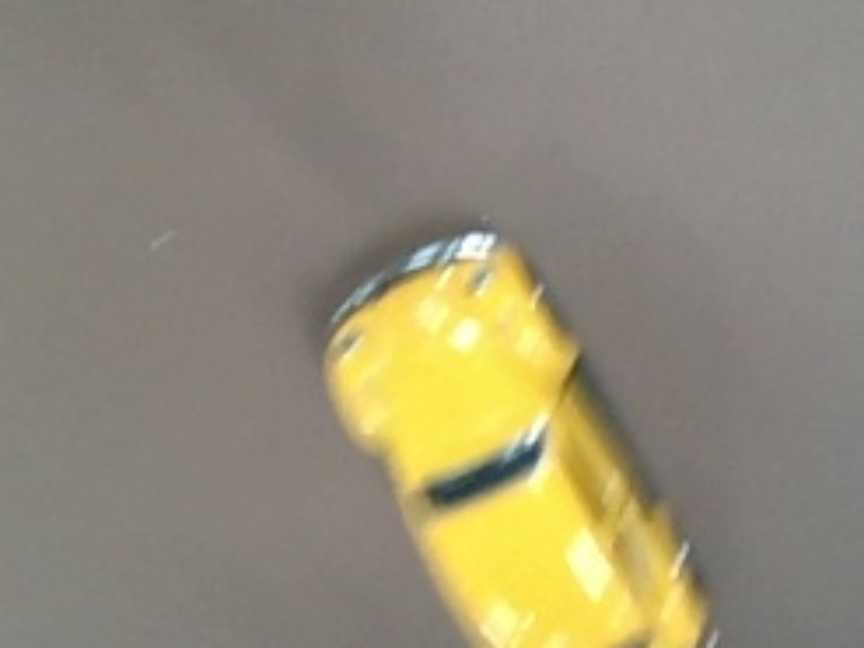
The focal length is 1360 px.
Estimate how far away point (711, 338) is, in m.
0.289
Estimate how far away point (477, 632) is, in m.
0.283
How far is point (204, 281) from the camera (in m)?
0.294
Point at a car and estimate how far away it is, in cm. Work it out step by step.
Pixel: (564, 572)
Edges: (417, 548), (621, 431)
Size in pixels = √((621 - 417)² + (548 - 431)²) = 235 px
True size ≈ 5.0 cm
Distance = focal length × true size / size in pixels = 1360 × 5.0 / 235 = 28.9 cm
